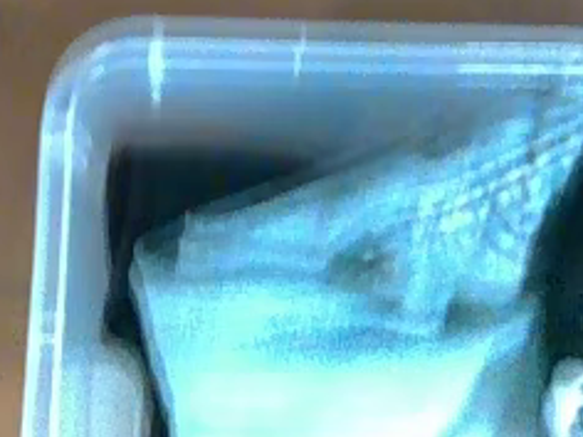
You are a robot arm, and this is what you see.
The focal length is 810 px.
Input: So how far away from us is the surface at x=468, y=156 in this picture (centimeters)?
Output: The camera is 21.6 cm from the surface at x=468, y=156.
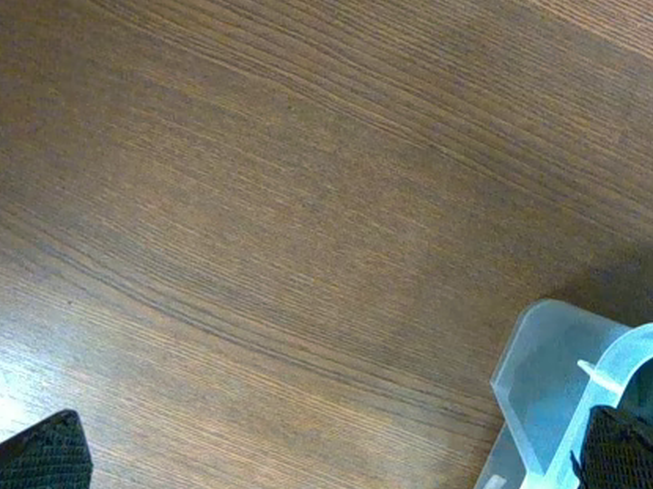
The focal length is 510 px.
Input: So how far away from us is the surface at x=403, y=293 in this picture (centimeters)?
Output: The camera is 33.3 cm from the surface at x=403, y=293.
